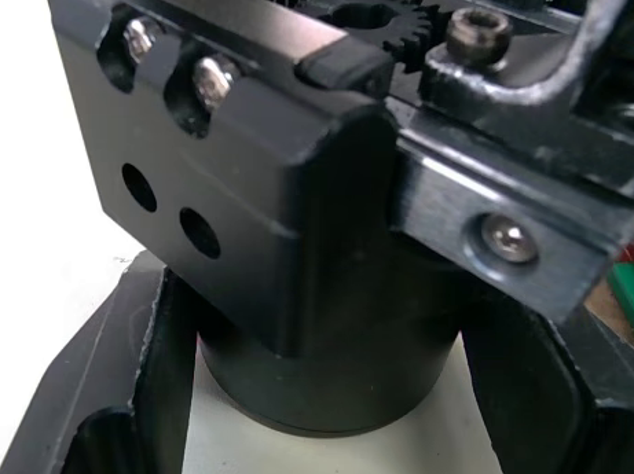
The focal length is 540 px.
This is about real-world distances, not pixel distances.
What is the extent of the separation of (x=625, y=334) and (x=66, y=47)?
0.11 metres

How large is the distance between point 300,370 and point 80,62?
47 millimetres

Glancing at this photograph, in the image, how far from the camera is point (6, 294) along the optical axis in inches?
4.02

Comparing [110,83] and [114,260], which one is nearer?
[110,83]

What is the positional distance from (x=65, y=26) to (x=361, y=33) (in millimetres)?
33

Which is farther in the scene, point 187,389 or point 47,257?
point 47,257

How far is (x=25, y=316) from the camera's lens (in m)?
0.10

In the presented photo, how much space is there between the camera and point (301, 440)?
92 millimetres

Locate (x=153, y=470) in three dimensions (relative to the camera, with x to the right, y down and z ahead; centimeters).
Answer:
(-1.9, 2.7, 6.3)

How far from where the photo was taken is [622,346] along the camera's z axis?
0.220 feet

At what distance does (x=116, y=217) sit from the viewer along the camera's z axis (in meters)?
0.07

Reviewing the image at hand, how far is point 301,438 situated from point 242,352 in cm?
2.5

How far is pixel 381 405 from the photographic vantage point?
8.2 centimetres

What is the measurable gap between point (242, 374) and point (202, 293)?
0.02 meters

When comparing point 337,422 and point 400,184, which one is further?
point 337,422

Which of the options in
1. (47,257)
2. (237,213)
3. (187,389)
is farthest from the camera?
(47,257)

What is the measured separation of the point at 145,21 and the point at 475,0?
39 mm

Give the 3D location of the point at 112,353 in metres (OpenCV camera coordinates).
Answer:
(-0.024, 0.014, 0.062)

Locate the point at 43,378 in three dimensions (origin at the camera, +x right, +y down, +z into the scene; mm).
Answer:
(-31, 16, 61)

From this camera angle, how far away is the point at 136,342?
0.209 ft

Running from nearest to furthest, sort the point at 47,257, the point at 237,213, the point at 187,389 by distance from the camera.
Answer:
the point at 237,213 → the point at 187,389 → the point at 47,257

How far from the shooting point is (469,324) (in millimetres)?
83

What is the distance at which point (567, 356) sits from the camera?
0.07m
